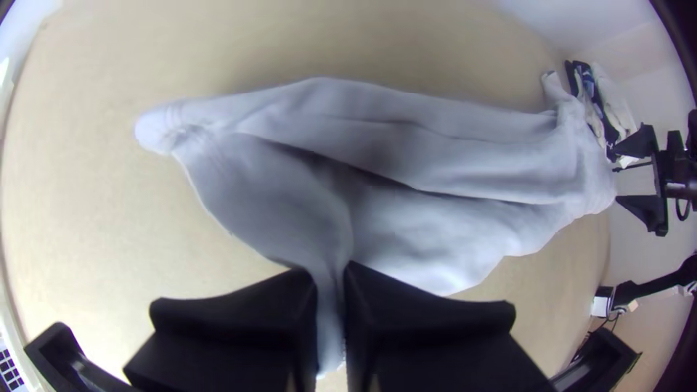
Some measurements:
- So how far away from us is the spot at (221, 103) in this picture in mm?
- Around 119 mm
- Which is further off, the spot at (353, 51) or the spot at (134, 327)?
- The spot at (353, 51)
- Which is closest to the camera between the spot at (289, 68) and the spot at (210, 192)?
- The spot at (210, 192)
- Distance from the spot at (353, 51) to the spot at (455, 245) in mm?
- Around 150 mm
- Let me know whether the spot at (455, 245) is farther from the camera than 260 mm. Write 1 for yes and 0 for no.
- 0
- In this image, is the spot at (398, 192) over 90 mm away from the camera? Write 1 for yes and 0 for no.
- 1
